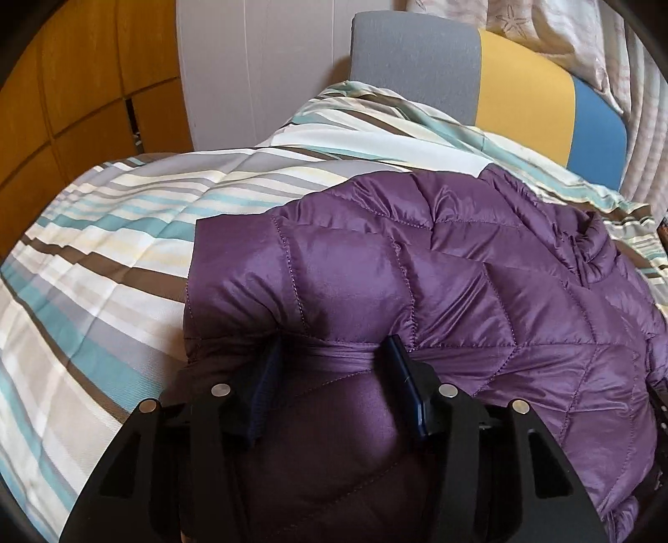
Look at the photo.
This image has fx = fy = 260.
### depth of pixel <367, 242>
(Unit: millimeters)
125 mm

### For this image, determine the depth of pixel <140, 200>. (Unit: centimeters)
21.1 cm

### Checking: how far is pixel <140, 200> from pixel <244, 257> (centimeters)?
20.7 cm

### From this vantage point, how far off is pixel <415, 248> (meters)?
0.128 m

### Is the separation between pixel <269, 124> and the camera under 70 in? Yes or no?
yes

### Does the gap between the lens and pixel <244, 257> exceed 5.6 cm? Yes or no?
yes

